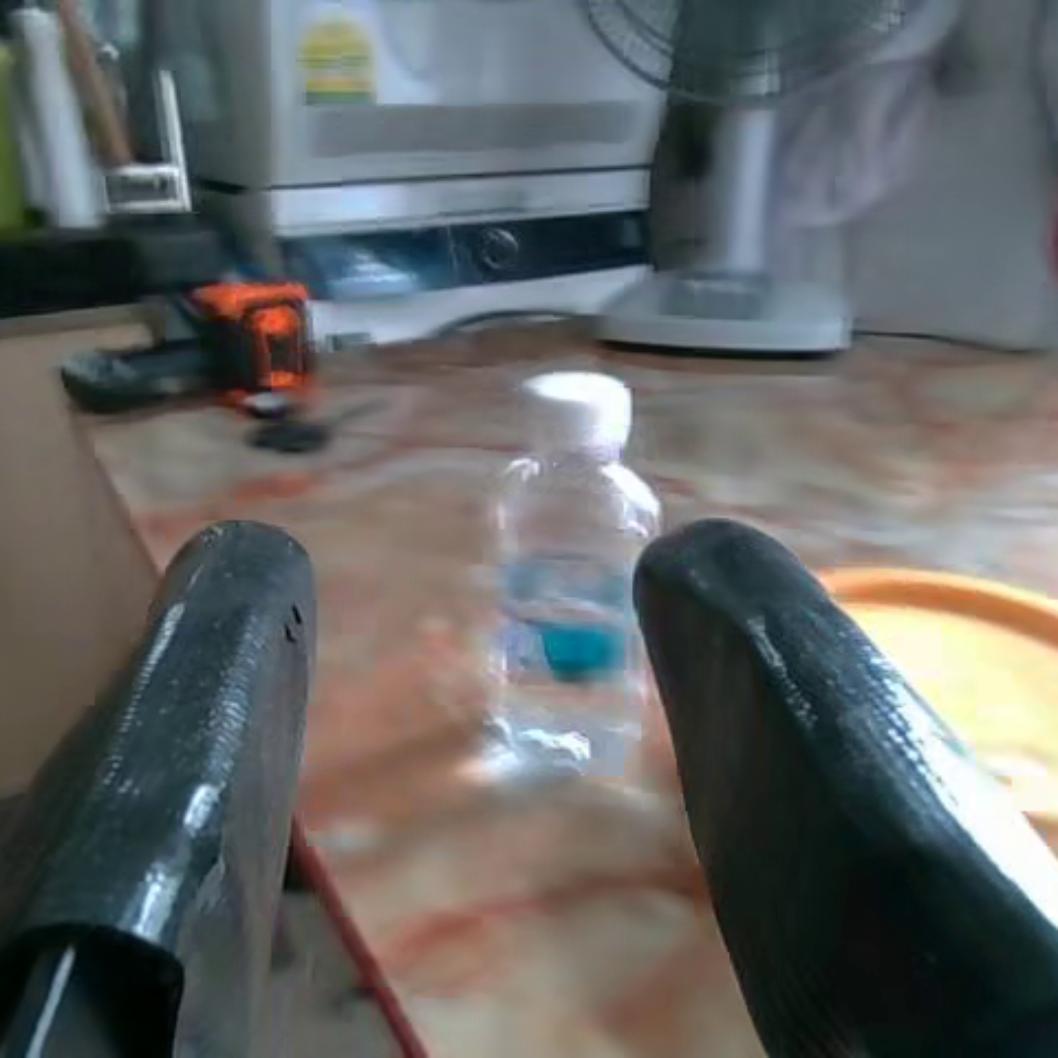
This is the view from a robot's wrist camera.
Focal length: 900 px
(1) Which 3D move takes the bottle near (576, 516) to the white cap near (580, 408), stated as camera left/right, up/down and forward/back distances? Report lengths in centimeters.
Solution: 0.0 right, 3.3 up and 0.7 back
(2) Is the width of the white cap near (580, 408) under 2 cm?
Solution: Nope.
